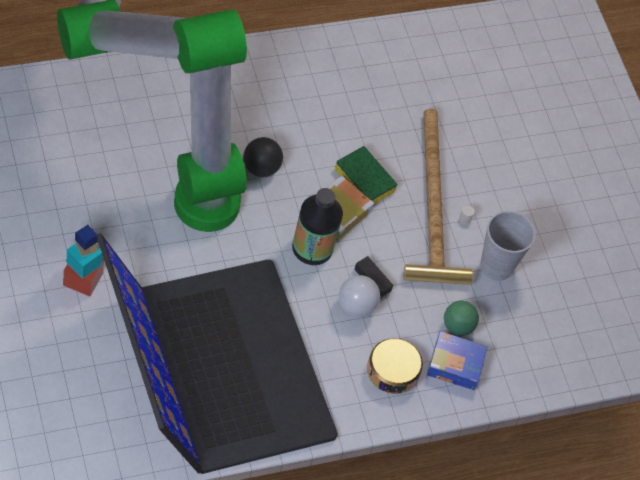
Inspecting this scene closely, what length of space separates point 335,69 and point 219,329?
0.575 meters

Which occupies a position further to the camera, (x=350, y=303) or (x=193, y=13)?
(x=193, y=13)

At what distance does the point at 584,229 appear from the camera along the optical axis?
10.264ft

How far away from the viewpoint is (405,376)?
9.482ft

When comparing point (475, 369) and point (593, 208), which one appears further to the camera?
point (593, 208)

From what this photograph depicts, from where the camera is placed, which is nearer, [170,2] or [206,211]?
[206,211]

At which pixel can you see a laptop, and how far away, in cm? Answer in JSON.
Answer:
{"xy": [223, 363], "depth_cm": 288.4}

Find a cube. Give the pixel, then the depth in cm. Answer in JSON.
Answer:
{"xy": [83, 262], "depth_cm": 285.8}

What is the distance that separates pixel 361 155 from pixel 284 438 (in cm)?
54.3

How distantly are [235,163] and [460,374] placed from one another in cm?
48.8

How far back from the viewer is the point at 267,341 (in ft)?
9.565

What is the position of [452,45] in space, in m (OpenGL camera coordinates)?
(0.236, 0.347, -3.301)

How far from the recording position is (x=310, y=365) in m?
2.903

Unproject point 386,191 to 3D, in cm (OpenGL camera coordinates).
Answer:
(11.1, 8.1, -308.4)

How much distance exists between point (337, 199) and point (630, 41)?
1592 mm

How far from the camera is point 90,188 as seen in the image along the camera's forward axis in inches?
119.49

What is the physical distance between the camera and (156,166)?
3.076m

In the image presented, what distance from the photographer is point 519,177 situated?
3.167 meters

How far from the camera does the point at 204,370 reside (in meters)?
2.873
